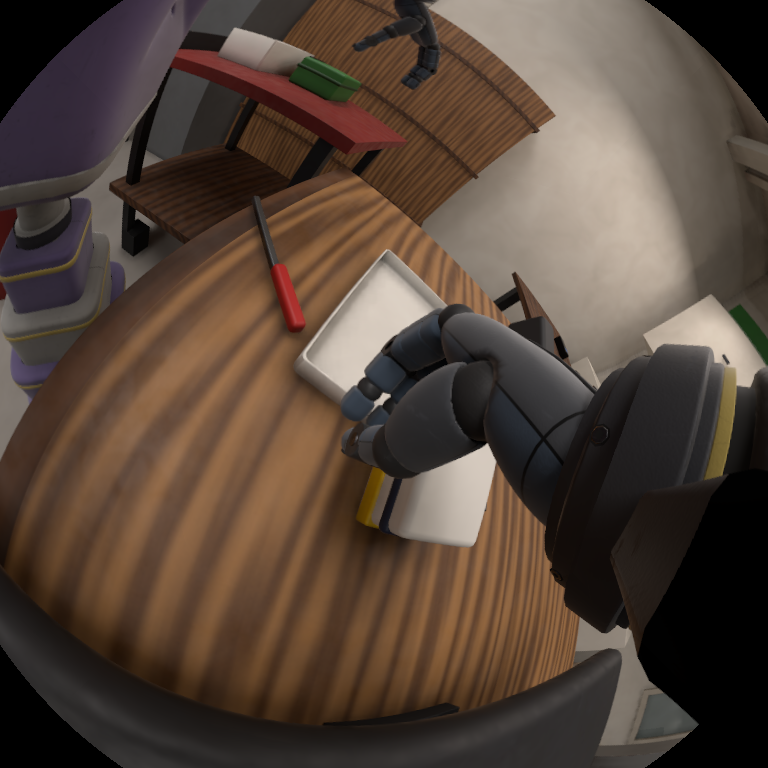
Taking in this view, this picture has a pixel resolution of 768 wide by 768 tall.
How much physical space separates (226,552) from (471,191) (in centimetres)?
242.2

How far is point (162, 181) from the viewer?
697mm

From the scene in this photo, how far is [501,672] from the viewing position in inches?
9.76

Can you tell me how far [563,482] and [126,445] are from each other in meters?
0.25

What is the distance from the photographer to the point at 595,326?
7.586 ft

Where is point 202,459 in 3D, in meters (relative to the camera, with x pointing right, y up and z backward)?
(-0.140, -0.058, -0.180)

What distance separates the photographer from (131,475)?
5.36 inches

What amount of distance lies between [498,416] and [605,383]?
2.6 centimetres

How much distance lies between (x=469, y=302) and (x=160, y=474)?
2.262ft

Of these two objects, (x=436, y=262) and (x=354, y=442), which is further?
(x=436, y=262)

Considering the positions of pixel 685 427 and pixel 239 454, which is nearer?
pixel 685 427

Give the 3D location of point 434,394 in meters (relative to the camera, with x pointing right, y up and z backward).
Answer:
(0.014, -0.003, -0.076)

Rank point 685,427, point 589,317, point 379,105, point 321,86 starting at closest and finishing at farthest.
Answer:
1. point 685,427
2. point 321,86
3. point 379,105
4. point 589,317

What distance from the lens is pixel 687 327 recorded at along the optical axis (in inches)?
54.93

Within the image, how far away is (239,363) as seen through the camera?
0.23 meters

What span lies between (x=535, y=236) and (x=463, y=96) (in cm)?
129.2

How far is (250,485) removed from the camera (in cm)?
19.7

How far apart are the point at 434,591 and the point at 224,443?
27.5 cm

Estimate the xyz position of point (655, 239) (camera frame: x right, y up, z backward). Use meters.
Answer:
(2.442, 1.300, -1.412)

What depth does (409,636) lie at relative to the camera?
0.696ft

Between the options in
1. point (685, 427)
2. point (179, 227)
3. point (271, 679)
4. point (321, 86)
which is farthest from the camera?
point (179, 227)

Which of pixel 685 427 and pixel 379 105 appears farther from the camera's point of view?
pixel 379 105

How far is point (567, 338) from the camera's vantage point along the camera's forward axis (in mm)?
2534
